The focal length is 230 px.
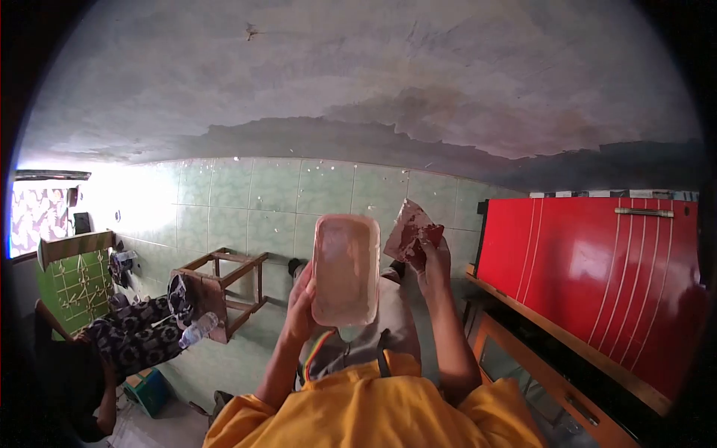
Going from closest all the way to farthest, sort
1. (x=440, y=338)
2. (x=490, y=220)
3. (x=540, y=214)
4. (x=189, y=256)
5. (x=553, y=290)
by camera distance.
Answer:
(x=440, y=338)
(x=553, y=290)
(x=540, y=214)
(x=490, y=220)
(x=189, y=256)

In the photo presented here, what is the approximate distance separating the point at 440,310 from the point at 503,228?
74.1 centimetres

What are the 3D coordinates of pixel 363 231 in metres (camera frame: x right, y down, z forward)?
(0.002, -0.002, 0.463)

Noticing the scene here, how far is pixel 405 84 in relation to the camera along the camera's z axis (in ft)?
1.268

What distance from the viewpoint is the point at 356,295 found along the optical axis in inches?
16.92

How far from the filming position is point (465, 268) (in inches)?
49.88

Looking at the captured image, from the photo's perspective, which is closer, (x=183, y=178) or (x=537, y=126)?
(x=537, y=126)

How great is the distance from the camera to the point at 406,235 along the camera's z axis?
0.450 m

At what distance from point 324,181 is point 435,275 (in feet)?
2.997

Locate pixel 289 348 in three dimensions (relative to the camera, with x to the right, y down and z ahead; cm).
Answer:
(-12.7, 19.9, 34.5)

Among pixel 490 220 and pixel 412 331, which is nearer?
pixel 412 331

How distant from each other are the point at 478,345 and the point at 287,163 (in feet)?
4.913

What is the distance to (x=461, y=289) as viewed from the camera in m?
1.247

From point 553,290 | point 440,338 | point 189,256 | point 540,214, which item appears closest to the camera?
point 440,338

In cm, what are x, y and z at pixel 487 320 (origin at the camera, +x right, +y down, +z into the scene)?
(66.9, 47.5, 104.4)

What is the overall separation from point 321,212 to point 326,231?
0.777 m

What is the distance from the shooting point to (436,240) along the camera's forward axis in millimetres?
461

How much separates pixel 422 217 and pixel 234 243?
45.06 inches

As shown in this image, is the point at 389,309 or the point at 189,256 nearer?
the point at 389,309

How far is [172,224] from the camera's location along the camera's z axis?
3.786 ft

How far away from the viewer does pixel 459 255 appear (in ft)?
4.189

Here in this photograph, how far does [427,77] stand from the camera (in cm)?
35.2

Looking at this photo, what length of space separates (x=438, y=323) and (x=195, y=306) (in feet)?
2.705
